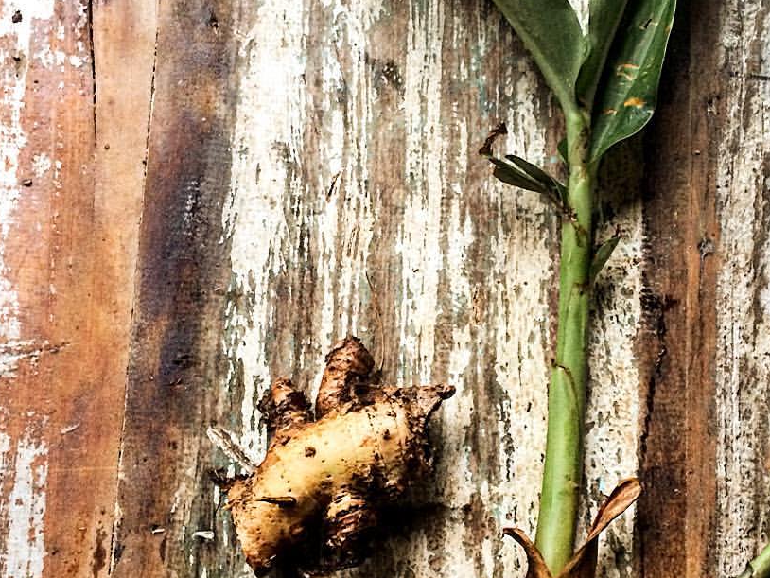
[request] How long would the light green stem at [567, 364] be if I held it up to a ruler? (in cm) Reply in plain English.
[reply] I'd say 13.1 cm.
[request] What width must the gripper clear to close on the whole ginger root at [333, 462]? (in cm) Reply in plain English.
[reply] About 4.7 cm, judging by the image.
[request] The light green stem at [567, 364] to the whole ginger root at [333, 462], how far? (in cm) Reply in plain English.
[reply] Looks like 7.5 cm.
